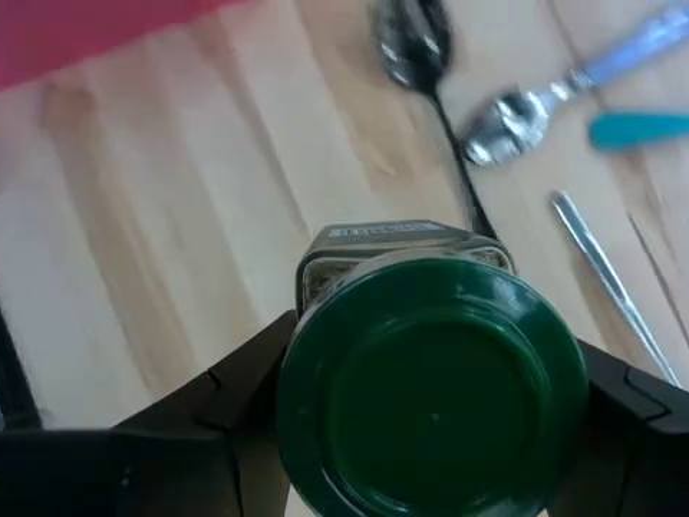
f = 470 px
sensor-to-green-lidded jar at pixel <432, 376> distance: 6.7 cm.
point <256, 286> observed depth: 27.4 cm.
point <340, 36> → point <233, 494> length: 27.3 cm.
